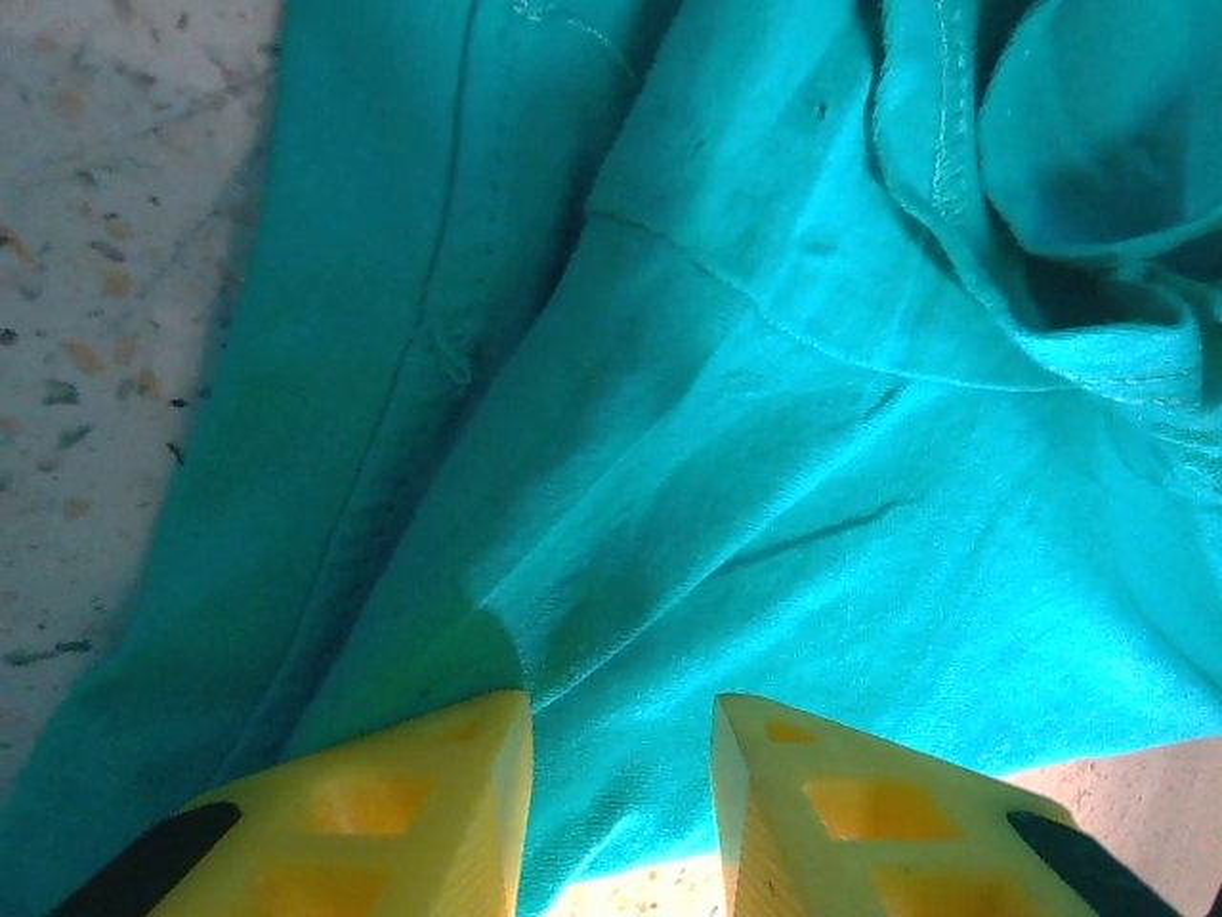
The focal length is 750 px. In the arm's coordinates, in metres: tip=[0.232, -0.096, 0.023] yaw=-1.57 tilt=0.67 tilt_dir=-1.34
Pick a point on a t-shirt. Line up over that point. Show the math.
T-shirt: pixel (764, 476)
Where the gripper would land: (598, 711)
Error right in the picture ≈ 0.024 m
Error up in the picture ≈ 0.029 m
Picture right, in the arm's axes = (cos(yaw), sin(yaw)) = (cos(-1.57), sin(-1.57)) = (0.001, -1.000)
Picture up, in the arm's axes = (-sin(yaw), cos(yaw)) = (1.000, 0.001)
Move = error right × picture right + error up × picture up = 0.024 × (0.001, -1.000) + 0.029 × (1.000, 0.001) = (0.029, -0.024) m
Goal = tip + move = (0.232, -0.096) + (0.029, -0.024) = (0.261, -0.120) m
Length of the move = √(0.029² + (-0.024)²) = 0.038 m
Lined up to begin with (within 0.02 m)? 0.038 ≥ 0.02, so no
